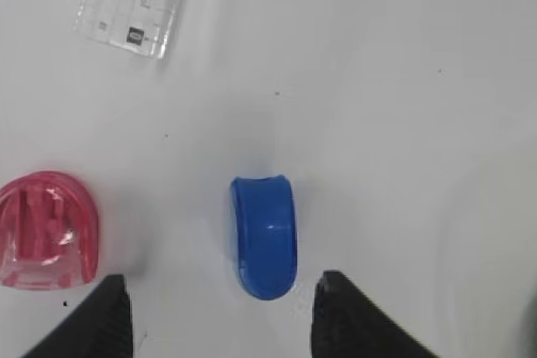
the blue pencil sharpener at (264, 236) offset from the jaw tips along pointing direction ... 4 cm
